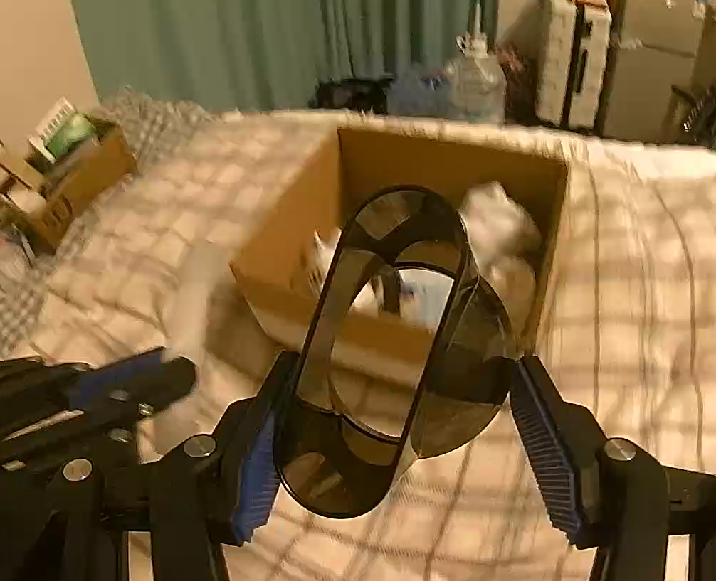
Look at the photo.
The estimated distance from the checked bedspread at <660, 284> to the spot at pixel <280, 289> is 31.3 centimetres.
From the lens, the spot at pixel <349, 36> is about 209.1 centimetres away.
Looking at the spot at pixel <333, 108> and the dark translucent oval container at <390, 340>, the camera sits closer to the dark translucent oval container at <390, 340>.
